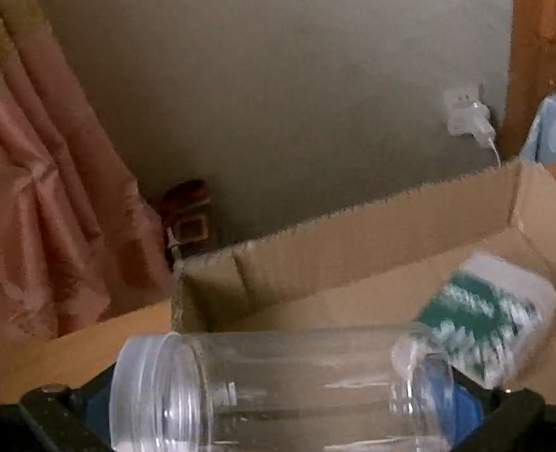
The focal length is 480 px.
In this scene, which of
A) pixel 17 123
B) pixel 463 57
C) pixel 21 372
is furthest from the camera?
pixel 463 57

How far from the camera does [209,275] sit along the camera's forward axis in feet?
0.942

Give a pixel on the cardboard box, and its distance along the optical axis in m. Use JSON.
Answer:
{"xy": [417, 216], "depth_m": 0.298}

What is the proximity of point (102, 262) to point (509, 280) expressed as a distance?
52.7 centimetres

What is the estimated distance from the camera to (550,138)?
2.157 feet

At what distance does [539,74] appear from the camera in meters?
0.650

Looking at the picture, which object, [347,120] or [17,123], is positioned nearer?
[17,123]

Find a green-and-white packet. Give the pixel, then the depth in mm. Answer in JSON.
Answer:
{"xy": [487, 318], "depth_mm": 231}

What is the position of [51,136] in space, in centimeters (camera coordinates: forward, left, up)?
(52.2, 27.2, 11.1)

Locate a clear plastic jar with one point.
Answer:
[290, 407]

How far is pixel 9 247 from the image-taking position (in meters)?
0.534

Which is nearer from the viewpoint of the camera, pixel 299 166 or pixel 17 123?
pixel 17 123

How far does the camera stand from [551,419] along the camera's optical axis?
78 millimetres

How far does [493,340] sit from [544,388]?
0.197 feet

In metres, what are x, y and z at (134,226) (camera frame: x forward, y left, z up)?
(0.678, 0.210, 0.000)

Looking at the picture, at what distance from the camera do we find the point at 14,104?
432mm

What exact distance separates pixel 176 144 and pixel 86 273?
0.358 metres

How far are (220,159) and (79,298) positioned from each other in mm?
415

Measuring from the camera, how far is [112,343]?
333mm

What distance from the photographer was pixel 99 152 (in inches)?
23.93
